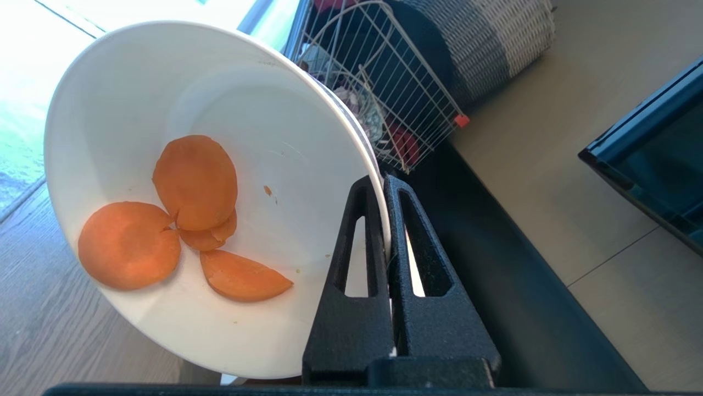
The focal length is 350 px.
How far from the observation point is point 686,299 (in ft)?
1.745

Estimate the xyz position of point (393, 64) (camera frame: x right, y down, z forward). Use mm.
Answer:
(96, -322, 840)

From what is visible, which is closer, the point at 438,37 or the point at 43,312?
the point at 43,312

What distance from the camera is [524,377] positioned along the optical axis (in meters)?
0.663

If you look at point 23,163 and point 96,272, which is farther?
point 23,163

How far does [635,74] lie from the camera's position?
2.390 ft

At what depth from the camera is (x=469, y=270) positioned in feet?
2.861

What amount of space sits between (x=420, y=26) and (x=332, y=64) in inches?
8.62

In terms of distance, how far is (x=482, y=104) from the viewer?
1.053m

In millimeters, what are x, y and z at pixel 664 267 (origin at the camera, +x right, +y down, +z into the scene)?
(509, 111, 568)

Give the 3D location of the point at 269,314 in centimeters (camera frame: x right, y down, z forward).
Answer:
(-3.7, 5.1, 15.8)

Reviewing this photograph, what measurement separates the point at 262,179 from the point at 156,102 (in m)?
0.050

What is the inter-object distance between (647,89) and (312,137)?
849 millimetres

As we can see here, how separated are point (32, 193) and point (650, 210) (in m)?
1.034

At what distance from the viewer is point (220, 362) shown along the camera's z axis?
0.471 feet

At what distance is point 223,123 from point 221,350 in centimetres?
9.5

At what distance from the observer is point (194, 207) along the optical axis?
0.148 meters

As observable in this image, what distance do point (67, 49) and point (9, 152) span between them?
0.452 meters

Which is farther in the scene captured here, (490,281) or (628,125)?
(490,281)

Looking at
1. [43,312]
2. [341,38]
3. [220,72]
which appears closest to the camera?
[220,72]

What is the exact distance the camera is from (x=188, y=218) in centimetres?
14.9

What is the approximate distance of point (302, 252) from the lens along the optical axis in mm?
162

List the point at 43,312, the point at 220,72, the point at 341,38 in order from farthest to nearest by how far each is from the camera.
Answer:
the point at 341,38 → the point at 43,312 → the point at 220,72
